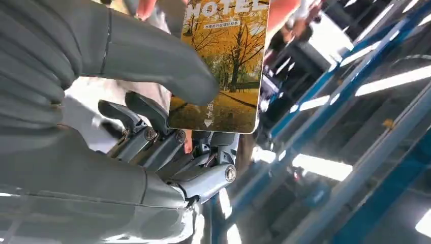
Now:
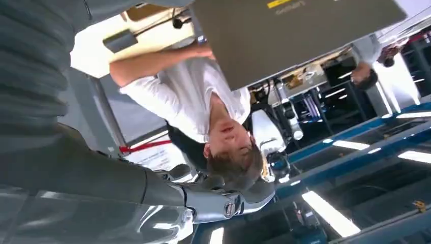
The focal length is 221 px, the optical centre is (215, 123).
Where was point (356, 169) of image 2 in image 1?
[327, 121]
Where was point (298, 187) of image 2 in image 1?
[286, 158]
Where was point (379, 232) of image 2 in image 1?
[367, 161]
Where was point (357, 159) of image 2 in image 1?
[325, 112]
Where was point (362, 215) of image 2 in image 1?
[348, 155]
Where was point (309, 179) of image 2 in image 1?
[293, 145]
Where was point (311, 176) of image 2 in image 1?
[293, 142]
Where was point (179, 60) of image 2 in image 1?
hidden
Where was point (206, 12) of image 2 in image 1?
out of view
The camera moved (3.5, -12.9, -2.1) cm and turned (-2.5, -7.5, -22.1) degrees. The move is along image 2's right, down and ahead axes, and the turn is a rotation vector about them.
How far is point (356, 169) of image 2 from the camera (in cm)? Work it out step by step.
In image 1: (327, 121)
Lens distortion: small
Corrected for the turn = (327, 121) rotated by (2.5, 7.5, 22.1) degrees = (359, 162)
Disparity in y = 162 − 169 = -7 px, too small to triangulate
Depth by eye ≈ 381.0 cm
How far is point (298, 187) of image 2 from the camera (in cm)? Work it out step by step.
In image 1: (286, 158)
Lens distortion: small
Corrected for the turn = (286, 158) rotated by (2.5, 7.5, 22.1) degrees = (300, 180)
Disparity in y = 180 − 187 = -7 px, too small to triangulate
Depth by eye ≈ 398.7 cm
